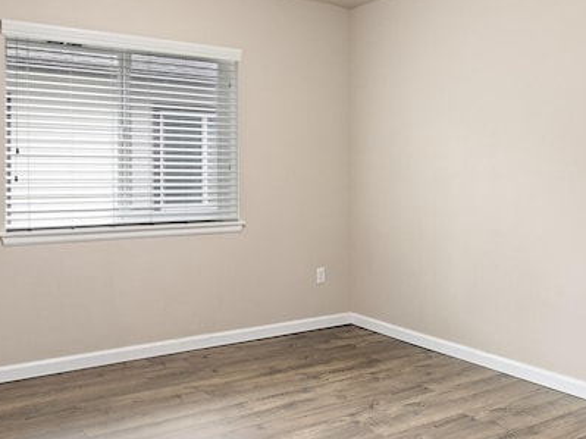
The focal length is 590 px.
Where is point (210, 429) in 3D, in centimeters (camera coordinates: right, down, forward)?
(-39, 99, 280)

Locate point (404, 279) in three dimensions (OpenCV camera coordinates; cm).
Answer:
(81, 44, 440)

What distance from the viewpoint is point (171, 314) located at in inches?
155

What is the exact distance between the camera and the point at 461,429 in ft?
9.44

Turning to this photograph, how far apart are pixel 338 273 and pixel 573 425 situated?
2138 mm

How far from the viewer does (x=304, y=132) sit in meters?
4.50

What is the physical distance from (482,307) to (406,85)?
1.64 m

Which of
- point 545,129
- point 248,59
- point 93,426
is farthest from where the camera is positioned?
point 248,59

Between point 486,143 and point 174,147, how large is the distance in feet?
6.65

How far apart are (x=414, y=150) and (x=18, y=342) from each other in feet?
9.55

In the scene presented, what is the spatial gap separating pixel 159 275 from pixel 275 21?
2038 mm

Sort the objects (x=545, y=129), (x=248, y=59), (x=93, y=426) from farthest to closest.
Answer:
(x=248, y=59) > (x=545, y=129) > (x=93, y=426)

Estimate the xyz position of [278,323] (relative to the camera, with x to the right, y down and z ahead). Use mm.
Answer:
(-117, 780, 4460)

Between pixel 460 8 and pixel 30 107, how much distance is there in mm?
2798

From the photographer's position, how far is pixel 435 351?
415 cm

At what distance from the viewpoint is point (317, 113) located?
15.0 ft

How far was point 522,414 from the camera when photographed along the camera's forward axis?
10.1ft

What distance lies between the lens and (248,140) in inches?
166

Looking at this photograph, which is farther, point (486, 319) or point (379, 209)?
point (379, 209)

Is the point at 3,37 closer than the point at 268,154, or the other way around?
the point at 3,37

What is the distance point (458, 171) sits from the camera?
3.97 meters

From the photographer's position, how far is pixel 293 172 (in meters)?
4.47
